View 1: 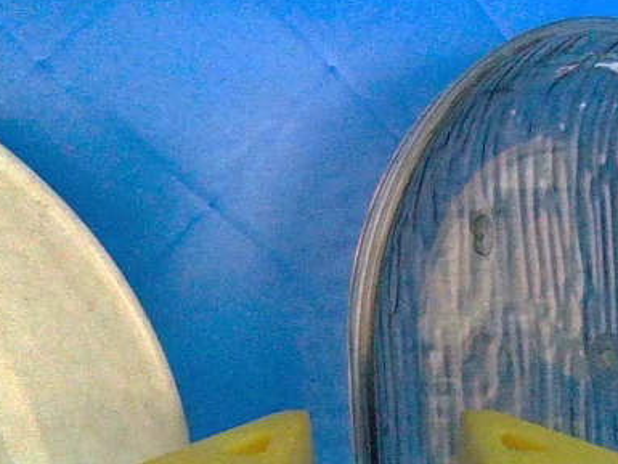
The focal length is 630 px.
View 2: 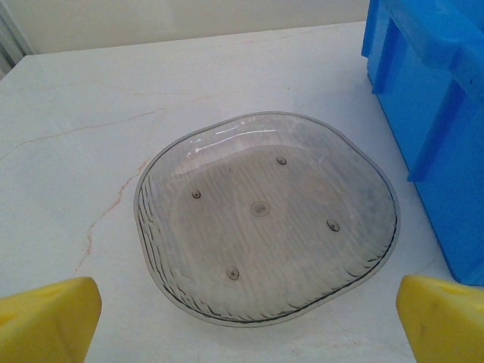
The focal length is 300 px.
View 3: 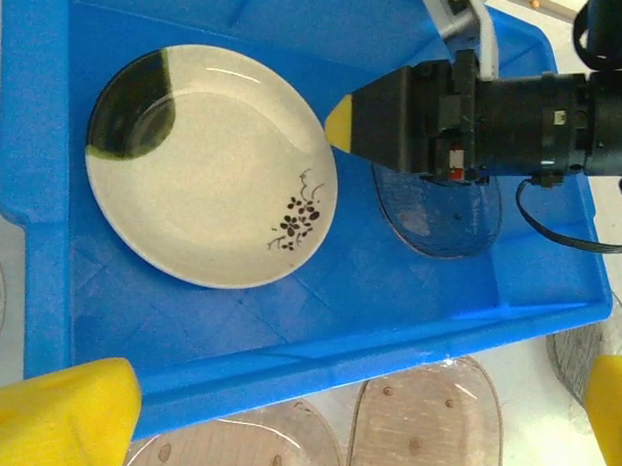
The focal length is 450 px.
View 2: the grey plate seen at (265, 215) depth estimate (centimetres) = 18.8
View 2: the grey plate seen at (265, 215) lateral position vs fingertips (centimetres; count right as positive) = 1.2
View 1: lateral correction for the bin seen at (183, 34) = left
